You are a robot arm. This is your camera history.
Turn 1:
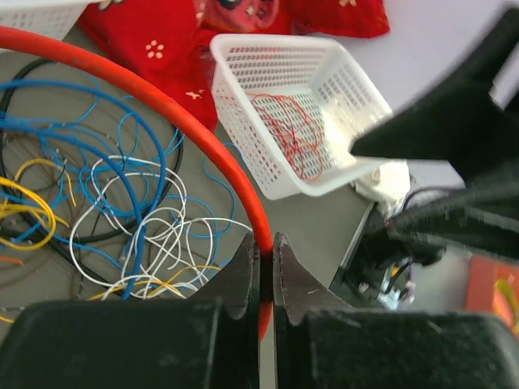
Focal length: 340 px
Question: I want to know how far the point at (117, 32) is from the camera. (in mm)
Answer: From where the picture was taken, the point at (117, 32) is about 428 millimeters away.

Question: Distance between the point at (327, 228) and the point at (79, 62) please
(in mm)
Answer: The distance of the point at (327, 228) from the point at (79, 62) is about 504 millimeters.

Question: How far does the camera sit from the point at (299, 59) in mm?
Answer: The camera depth at the point at (299, 59) is 625 millimeters.

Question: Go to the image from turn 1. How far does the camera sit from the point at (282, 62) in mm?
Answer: As far as I can tell, the point at (282, 62) is 594 millimeters from the camera.

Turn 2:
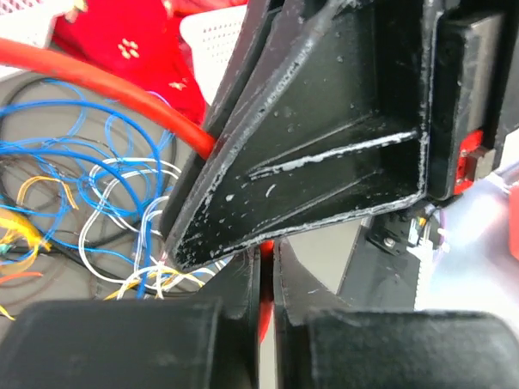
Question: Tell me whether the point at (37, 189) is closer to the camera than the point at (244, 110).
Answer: No.

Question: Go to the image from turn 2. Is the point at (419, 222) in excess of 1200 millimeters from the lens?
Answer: No.

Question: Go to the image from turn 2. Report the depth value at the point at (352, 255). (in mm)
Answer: From the lens, the point at (352, 255) is about 481 millimeters away.

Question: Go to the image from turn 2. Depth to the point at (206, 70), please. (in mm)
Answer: The point at (206, 70) is at a depth of 453 millimeters.

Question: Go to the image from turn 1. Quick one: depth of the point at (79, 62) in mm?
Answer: The distance from the camera to the point at (79, 62) comes out to 93 millimeters.

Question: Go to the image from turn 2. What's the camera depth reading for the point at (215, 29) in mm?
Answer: In camera coordinates, the point at (215, 29) has a depth of 496 millimeters.

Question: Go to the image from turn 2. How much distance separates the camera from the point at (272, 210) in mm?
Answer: The point at (272, 210) sits 103 millimeters from the camera.

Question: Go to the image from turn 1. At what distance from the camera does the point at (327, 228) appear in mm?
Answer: The estimated depth of the point at (327, 228) from the camera is 560 millimeters.

